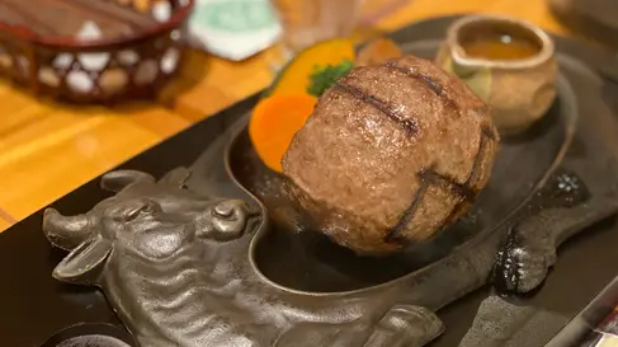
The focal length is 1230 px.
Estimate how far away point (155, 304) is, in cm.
52.0
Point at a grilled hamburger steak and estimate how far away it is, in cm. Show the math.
Location: (390, 155)
Edges: (301, 206), (481, 102)
Apparent span = √((481 - 301)² + (206 - 102)²) = 208 px
True span ≈ 9.1 cm
Distance = focal length · true span / apparent span = 1230 · 9.1 / 208 = 53.8 cm
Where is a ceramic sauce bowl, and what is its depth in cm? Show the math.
Location: (504, 68)
Edges: (458, 20), (546, 112)
Apparent span = √((546 - 458)² + (112 - 20)²) = 127 px
True span ≈ 6.6 cm
Distance = focal length · true span / apparent span = 1230 · 6.6 / 127 = 63.9 cm
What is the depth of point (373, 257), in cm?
56.7
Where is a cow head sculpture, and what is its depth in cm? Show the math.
Location: (145, 223)
Edges: (51, 240), (259, 207)
Apparent span = √((259 - 51)² + (240 - 207)²) = 211 px
True span ≈ 9.4 cm
Distance = focal length · true span / apparent span = 1230 · 9.4 / 211 = 54.8 cm
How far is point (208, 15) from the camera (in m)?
0.826
